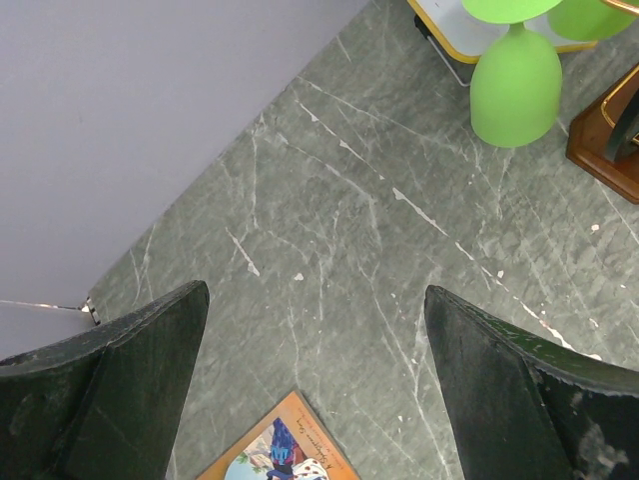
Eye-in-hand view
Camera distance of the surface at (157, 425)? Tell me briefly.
Looks like 4 inches.
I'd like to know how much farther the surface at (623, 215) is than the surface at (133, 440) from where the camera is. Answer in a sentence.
I'd say 13 inches.
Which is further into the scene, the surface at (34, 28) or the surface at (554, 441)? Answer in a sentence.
It would be the surface at (34, 28).
